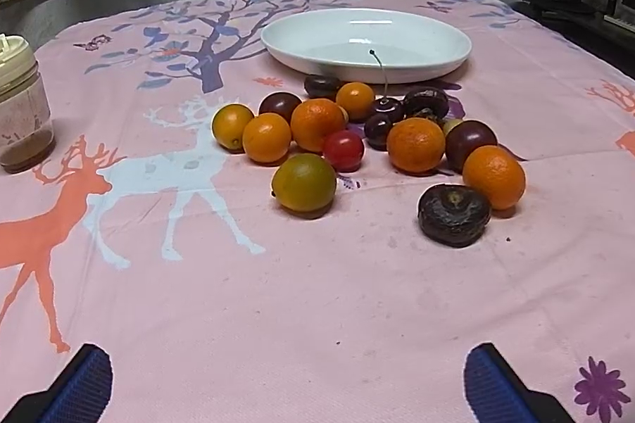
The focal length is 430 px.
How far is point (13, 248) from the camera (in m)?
0.28
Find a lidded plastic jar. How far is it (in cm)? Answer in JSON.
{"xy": [6, 104], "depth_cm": 31.9}
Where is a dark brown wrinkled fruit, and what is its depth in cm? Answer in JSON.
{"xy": [453, 215], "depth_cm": 24.7}
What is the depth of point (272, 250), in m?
0.26
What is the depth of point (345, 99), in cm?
36.9
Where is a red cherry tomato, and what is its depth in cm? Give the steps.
Position in the image: (343, 150)
Opposite edges: (343, 129), (343, 173)
Apparent size = 173 - 129 = 44 px
Physical size ≈ 3.3 cm
Depth = focal length × physical size / apparent size = 430 × 3.3 / 44 = 32.2 cm
